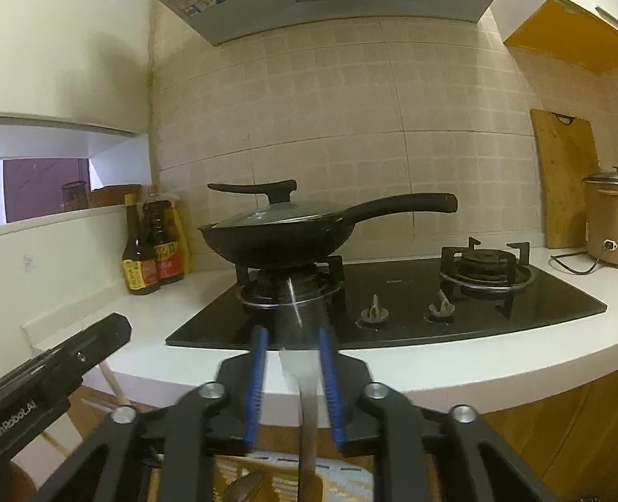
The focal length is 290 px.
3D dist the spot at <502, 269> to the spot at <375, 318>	29.6 centimetres
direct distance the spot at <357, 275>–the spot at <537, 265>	46.6 centimetres
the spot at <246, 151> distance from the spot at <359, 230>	40.9 centimetres
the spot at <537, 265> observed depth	55.5 centimetres
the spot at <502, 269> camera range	46.4 centimetres
